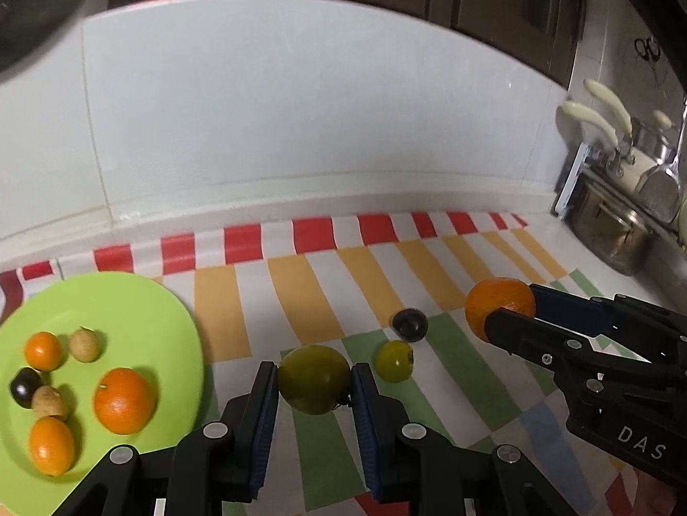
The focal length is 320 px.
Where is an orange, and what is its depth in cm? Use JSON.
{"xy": [124, 399], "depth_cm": 14.7}
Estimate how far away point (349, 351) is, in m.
0.230
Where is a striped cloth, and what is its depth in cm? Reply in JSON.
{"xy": [308, 270], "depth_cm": 29.3}
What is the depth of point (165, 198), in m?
0.272
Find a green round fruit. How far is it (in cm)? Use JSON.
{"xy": [312, 377], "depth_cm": 10.8}
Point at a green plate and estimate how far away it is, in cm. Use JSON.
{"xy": [152, 312], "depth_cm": 22.1}
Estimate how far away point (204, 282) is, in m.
0.271
